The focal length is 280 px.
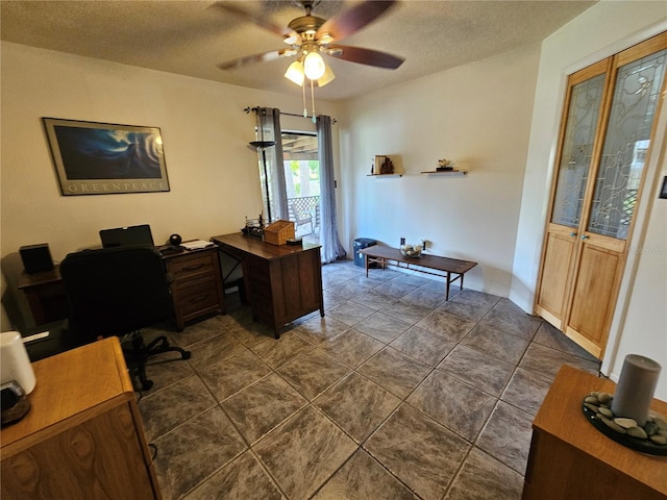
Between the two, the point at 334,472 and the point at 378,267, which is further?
the point at 378,267

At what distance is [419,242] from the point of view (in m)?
3.88

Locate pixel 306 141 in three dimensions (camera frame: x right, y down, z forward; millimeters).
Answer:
(-440, -1802, 4602)

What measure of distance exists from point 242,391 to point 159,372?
2.48 feet

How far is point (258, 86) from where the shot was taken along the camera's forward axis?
340 cm

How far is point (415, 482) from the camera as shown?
1340 millimetres

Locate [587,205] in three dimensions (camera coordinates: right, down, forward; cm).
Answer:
(196, -34, 214)

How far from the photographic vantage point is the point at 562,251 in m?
2.42

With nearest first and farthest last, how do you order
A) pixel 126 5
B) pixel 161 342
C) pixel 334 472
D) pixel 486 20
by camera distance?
pixel 334 472, pixel 126 5, pixel 486 20, pixel 161 342

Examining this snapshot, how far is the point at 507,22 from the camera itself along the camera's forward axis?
2158 millimetres

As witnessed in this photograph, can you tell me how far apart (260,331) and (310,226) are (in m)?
3.49

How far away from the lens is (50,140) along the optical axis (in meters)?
2.37

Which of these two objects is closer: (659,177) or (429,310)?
(659,177)

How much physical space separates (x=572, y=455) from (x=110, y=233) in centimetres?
333

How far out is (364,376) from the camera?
2051 millimetres

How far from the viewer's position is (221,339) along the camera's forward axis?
2.58 metres

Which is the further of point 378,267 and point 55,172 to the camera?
point 378,267

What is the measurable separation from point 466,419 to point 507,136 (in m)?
2.69

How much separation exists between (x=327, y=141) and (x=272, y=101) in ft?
3.09

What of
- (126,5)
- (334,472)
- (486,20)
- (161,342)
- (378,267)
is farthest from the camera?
(378,267)

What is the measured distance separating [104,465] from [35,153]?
2.75 meters

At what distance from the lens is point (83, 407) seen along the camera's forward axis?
812 mm

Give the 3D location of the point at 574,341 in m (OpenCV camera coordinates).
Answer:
(1.98, 0.75, 2.28)
